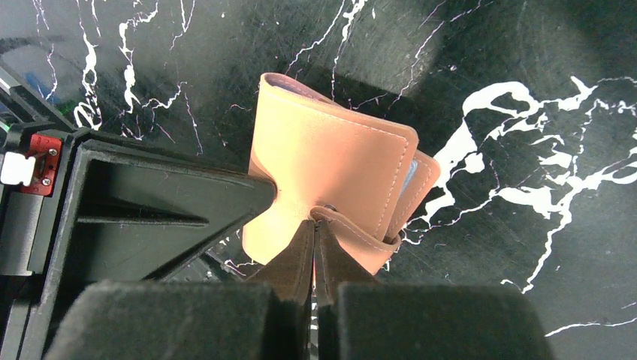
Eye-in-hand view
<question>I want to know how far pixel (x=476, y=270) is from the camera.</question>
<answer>It's 14.5 centimetres away.</answer>
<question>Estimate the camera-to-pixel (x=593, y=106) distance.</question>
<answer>Estimated at 9.6 centimetres.</answer>
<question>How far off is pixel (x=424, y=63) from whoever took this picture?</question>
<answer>I'd say 11.3 centimetres.</answer>
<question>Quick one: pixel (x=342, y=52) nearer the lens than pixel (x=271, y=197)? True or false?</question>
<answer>True</answer>
